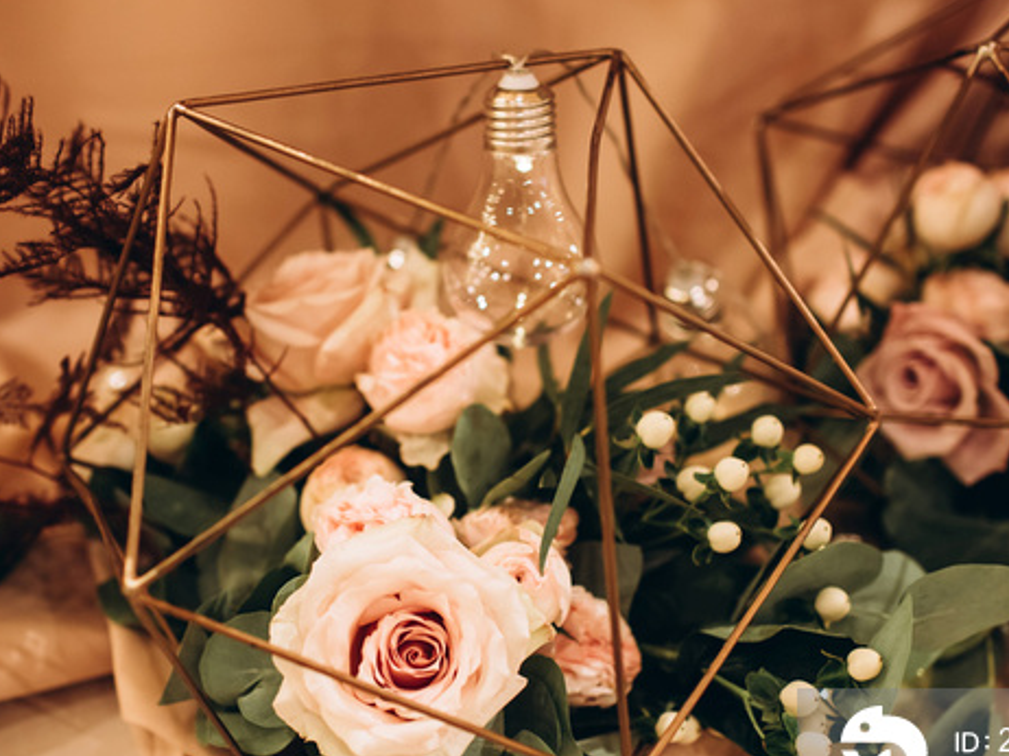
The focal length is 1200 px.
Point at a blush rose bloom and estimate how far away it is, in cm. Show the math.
Pixel: (402, 650)
Edges: (300, 733), (499, 571)
Size in the image = √((499 - 300)² + (733 - 571)²) = 257 px
Actual size ≈ 7.3 cm
Depth = focal length · actual size / size in the image = 1200 · 7.3 / 257 = 34.1 cm
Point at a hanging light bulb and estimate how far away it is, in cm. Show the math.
Pixel: (518, 213)
Edges: (512, 344), (523, 62)
Size in the image = √((523 - 512)² + (344 - 62)²) = 282 px
Actual size ≈ 10.6 cm
Depth = focal length · actual size / size in the image = 1200 · 10.6 / 282 = 45.1 cm
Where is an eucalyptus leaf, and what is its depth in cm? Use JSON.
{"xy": [972, 601], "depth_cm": 40.5}
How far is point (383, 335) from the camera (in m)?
0.438
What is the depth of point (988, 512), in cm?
52.7
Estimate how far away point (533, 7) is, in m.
0.568
